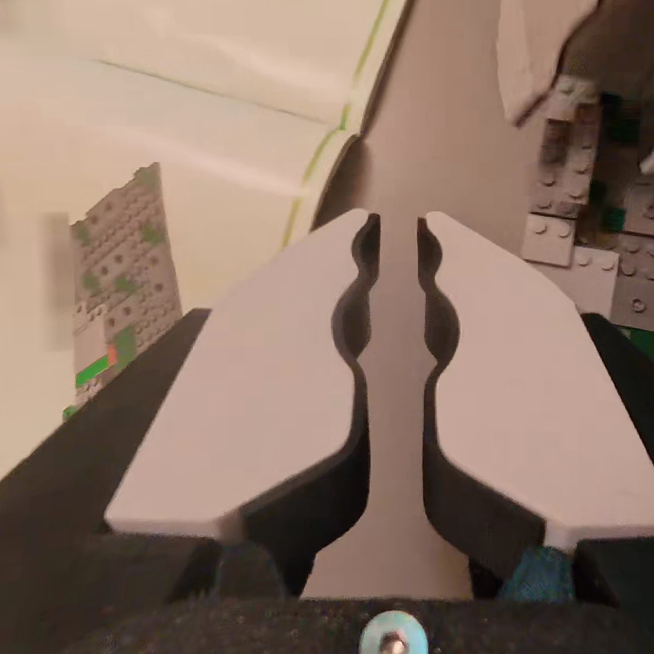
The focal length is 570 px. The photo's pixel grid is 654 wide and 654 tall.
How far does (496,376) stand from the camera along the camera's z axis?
81 mm

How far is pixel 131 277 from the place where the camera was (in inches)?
8.89

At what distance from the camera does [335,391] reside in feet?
0.268

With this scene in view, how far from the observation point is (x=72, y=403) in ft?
0.794

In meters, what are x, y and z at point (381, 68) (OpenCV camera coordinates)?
(0.022, -0.100, 0.205)

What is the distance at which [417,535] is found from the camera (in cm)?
20.5

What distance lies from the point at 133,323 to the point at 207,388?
0.513ft

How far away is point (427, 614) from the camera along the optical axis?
5.4cm

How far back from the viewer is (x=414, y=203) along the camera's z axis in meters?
0.206

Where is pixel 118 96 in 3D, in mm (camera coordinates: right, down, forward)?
(-79, -91, 223)

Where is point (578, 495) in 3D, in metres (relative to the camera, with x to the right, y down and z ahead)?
(0.030, 0.019, 0.066)

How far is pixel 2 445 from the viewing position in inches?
9.88

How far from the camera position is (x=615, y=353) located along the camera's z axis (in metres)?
0.083
